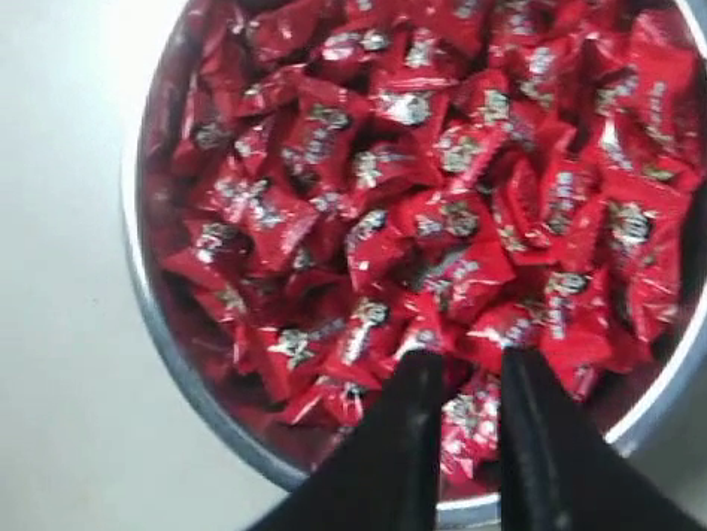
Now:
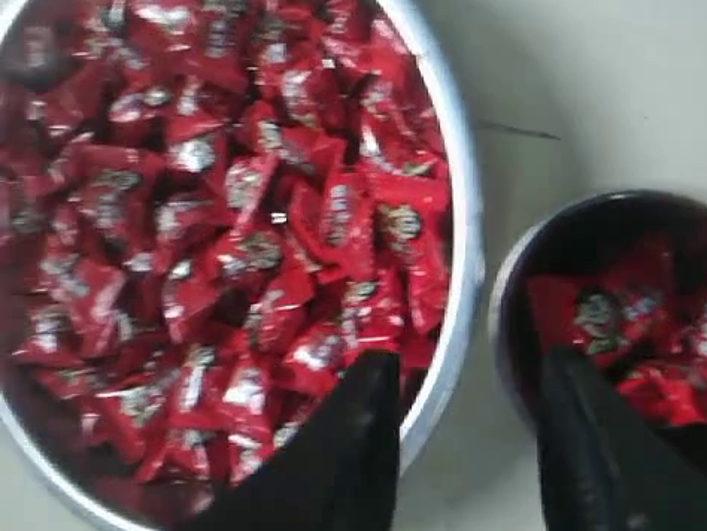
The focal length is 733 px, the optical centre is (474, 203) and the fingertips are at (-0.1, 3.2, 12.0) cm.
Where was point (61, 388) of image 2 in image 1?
[218, 309]
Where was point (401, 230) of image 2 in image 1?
[627, 231]
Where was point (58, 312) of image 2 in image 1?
[221, 232]
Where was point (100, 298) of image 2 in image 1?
[286, 231]
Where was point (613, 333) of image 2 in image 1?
out of view
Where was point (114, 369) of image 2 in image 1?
[275, 304]
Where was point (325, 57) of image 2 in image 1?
[580, 40]
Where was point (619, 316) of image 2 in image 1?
out of view
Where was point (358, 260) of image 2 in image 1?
[575, 251]
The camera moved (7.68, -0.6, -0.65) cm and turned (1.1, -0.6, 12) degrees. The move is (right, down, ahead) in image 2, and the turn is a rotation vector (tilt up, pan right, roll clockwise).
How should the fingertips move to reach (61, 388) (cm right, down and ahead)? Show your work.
In image 1: (218, 309)
Lens distortion: small
Without the rotation = (218, 309) rotated by (-1.1, 0.6, -12) degrees = (255, 373)
Shift in x = 255 - 61 = 194 px
Pixels from centre = 255 - 474 = -219 px
Depth = (focal length · move right - pixels from centre · move ahead) / shift = (733 · 7.68 - (-219) · (-0.65)) / 194 = (5629.44 - 142.35) / 194 = 5487.09 / 194 = 28.3 cm
Right of the camera ≈ -15.7 cm
Down from the camera ≈ 7.0 cm
Offset = (right, down, depth) - fingertips = (-15.7, 7.0, 28.3) - (-0.1, 3.2, 12.0) = (-15.6, 3.8, 16.3) cm
If I closed now, would that point be between the fingertips? no
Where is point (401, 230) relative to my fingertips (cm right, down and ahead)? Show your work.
In image 1: (627, 231)
Lens distortion: small
Without the rotation = (627, 231) rotated by (-1.1, 0.6, -12) degrees = (639, 212)
Shift in x = 639 - 401 = 238 px
Pixels from centre = 639 - 474 = 165 px
Depth = (focal length · move right - pixels from centre · move ahead) / shift = (733 · 7.68 - 165 · (-0.65)) / 238 = (5629.44 - (-107.25)) / 238 = 5736.69 / 238 = 24.1 cm
Right of the camera = (x - centre x) · depth / focal length = (401 - 474) · 24.1 / 733 = -2.4 cm
Down from the camera = (y - centre y) · depth / focal length = (230 - 203) · 24.1 / 733 = 0.9 cm
Offset = (right, down, depth) - fingertips = (-2.4, 0.9, 24.1) - (-0.1, 3.2, 12.0) = (-2.3, -2.3, 12.1) cm
If I closed now, would that point be between the fingertips? no
